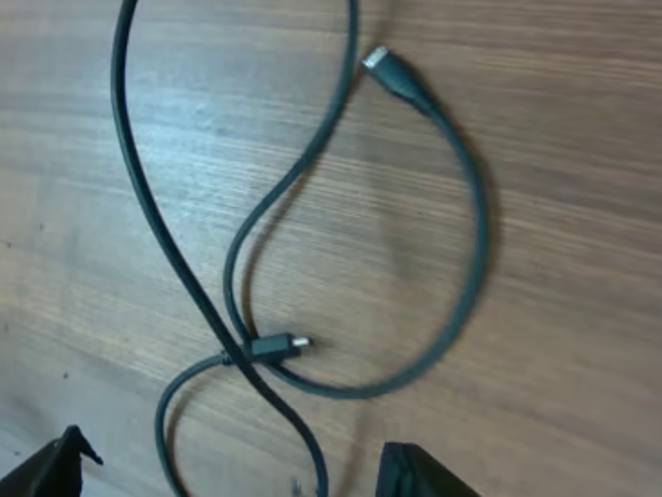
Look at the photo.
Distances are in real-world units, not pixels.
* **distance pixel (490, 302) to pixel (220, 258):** 5.8 inches
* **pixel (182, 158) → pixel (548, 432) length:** 9.5 inches
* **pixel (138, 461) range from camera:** 13.8 inches
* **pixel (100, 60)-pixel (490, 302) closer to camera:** pixel (490, 302)
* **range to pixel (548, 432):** 11.3 inches
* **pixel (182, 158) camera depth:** 13.7 inches
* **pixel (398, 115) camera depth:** 12.3 inches
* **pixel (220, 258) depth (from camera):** 13.3 inches
